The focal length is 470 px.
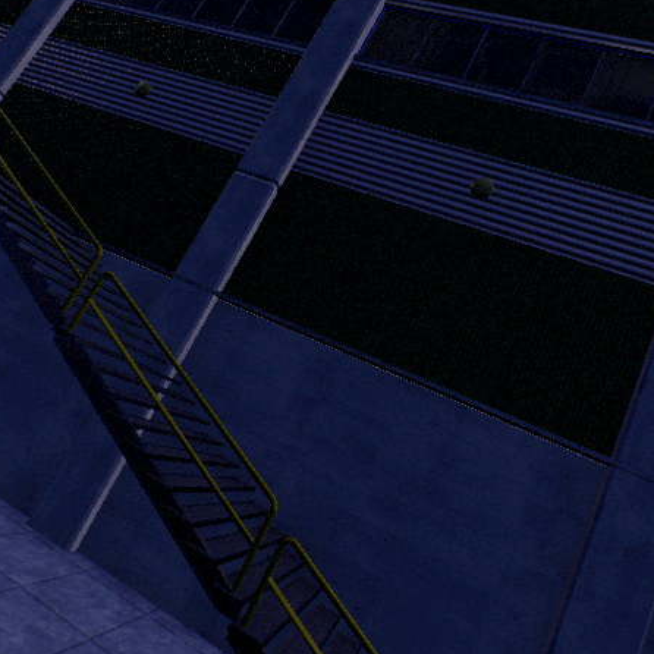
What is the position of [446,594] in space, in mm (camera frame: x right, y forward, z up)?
(1720, 6571, -3854)

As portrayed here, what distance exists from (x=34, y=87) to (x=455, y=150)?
10.3 m

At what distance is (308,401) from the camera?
25.9 feet

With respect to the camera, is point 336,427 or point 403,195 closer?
point 336,427

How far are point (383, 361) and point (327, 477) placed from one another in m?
2.10

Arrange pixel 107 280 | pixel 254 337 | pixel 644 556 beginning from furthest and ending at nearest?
pixel 107 280 → pixel 254 337 → pixel 644 556

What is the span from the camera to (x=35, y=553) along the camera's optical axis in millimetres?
7170

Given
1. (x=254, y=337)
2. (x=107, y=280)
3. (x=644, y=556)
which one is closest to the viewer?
(x=644, y=556)

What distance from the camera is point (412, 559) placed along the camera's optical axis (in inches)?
268

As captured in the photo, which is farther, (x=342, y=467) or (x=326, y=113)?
(x=326, y=113)

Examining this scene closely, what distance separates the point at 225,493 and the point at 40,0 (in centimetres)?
1344

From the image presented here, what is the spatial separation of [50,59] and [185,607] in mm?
12910

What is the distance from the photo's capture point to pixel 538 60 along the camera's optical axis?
9.37 metres

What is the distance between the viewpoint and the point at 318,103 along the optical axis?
31.8 ft

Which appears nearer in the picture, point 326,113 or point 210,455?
point 210,455

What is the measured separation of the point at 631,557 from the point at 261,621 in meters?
4.92

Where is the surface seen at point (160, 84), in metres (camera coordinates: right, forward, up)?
(-3.80, 11.04, 5.53)

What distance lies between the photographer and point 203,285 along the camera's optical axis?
875 cm

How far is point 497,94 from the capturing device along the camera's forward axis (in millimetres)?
9153

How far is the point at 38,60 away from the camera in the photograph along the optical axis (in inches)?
478

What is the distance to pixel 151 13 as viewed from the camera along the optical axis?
39.0ft

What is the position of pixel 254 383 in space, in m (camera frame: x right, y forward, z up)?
(-1.26, 8.20, -1.01)

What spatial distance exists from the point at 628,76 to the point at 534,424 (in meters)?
6.91
